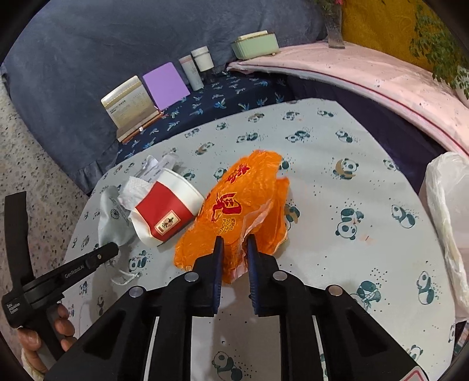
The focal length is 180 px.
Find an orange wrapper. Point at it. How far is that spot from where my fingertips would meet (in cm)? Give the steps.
Where the fingertips would meet: pixel (237, 247), depth ~ 12.9 cm
Orange wrapper: pixel (243, 211), depth ~ 13.1 cm
Forward = object depth - fingertip depth = 13.1 - 12.9 = 0.2 cm
Right of the fingertips ~ 0.5 cm
Down from the fingertips ~ -2.6 cm
Distance = sqrt(forward**2 + right**2 + down**2) = sqrt(0.2**2 + 0.5**2 + (-2.6)**2) = 2.7 cm
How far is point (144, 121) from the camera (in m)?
0.625
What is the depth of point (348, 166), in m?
0.189
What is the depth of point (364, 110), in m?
0.402
